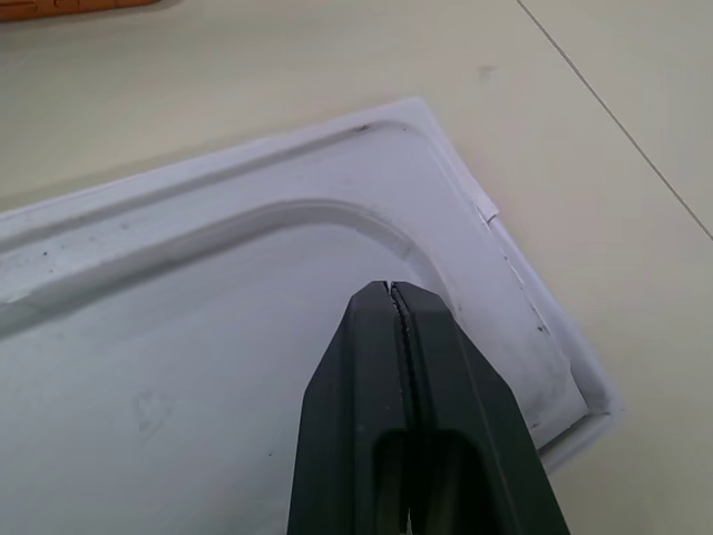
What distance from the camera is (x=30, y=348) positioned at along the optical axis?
85 millimetres

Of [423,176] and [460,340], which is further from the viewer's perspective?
[423,176]

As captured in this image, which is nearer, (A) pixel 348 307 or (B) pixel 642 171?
(A) pixel 348 307

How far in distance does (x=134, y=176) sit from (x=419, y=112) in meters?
0.084

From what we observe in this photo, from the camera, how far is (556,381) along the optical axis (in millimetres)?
103

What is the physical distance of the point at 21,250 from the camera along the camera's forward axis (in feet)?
0.292

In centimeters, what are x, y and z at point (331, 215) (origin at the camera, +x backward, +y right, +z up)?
(-11.3, -0.5, 1.3)

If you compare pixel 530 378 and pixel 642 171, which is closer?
pixel 530 378

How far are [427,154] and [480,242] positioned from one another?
32mm

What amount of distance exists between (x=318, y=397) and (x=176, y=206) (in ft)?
0.203

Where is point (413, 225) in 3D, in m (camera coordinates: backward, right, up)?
(-0.116, 0.017, 0.011)

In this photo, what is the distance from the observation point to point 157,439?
0.277 ft

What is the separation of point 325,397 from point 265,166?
6.9 cm

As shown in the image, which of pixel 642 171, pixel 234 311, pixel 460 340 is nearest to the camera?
pixel 460 340

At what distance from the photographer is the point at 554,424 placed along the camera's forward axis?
9.8 centimetres

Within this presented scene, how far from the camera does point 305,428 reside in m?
0.063

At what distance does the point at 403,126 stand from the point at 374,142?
13mm

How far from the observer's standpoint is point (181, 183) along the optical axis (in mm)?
105

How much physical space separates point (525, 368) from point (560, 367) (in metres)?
0.010

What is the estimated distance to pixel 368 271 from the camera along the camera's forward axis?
0.107 m

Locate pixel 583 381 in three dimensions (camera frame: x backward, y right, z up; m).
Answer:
(-0.106, 0.057, -0.028)

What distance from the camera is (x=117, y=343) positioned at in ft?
0.292

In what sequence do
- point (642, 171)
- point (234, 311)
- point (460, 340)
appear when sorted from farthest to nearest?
point (642, 171), point (234, 311), point (460, 340)
